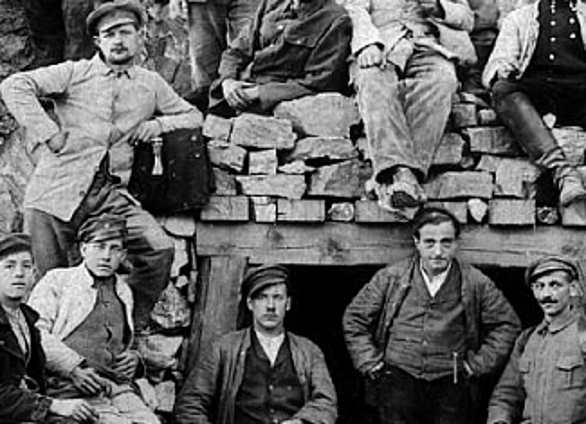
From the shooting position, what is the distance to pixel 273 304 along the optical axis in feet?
36.2

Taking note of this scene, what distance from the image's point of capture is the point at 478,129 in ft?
39.0

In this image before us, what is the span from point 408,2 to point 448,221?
63.3 inches

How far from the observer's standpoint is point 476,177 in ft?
38.6

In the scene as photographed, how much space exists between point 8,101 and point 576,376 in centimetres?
368

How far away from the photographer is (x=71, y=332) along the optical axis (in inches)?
401

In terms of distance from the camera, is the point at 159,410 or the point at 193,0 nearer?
the point at 159,410

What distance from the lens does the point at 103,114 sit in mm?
11308

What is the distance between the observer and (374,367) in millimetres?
11223

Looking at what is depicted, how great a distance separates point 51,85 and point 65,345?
1944 mm

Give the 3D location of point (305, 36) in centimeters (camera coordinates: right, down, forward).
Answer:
(8, -111, 1199)

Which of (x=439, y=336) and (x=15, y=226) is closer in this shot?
(x=439, y=336)

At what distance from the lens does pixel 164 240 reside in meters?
11.1

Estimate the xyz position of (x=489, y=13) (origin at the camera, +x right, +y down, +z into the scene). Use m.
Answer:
(1.35, -1.37, 12.91)

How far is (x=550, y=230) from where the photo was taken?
38.8 feet

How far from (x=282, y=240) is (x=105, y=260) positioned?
5.90 ft

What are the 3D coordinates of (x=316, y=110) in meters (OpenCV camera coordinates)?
(0.15, -0.64, 11.94)

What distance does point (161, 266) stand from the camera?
436 inches

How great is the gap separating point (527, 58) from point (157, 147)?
235 cm

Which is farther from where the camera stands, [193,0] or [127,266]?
[193,0]

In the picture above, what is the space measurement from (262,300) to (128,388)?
41.8 inches
